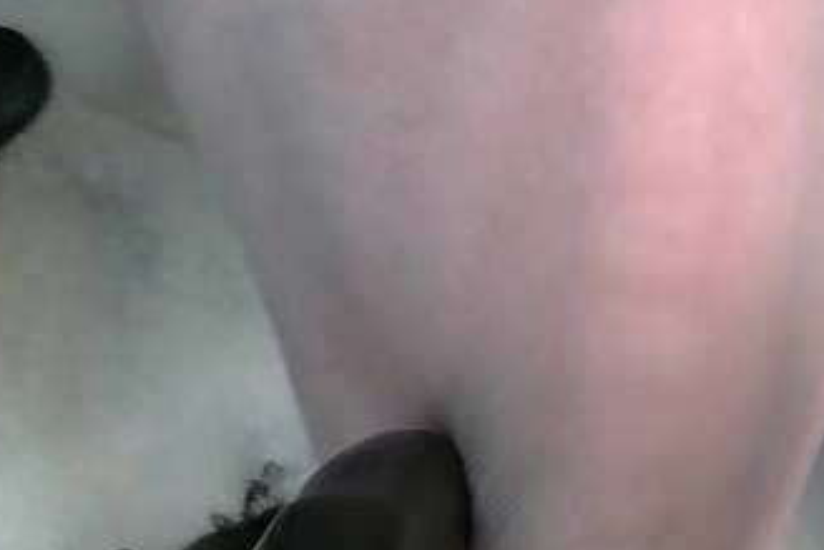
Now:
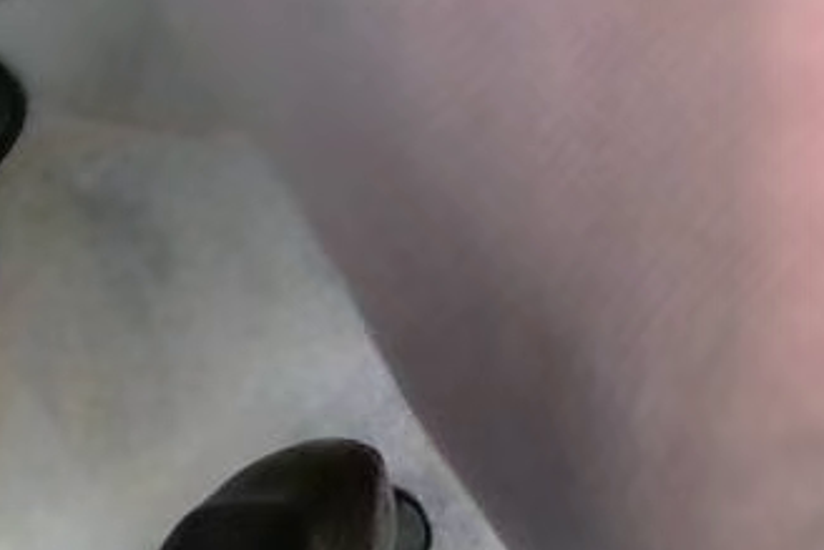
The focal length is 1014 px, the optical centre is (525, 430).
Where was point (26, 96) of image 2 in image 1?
[51, 82]
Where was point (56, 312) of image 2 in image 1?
[38, 288]
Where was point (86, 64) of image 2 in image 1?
[115, 64]
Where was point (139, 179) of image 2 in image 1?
[142, 180]
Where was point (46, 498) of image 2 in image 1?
out of view
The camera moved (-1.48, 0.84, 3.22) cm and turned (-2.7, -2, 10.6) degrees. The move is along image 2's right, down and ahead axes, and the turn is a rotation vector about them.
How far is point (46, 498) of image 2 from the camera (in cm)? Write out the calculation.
Same point in image 1: out of view, so can't triangulate
Depth ≈ 61.0 cm
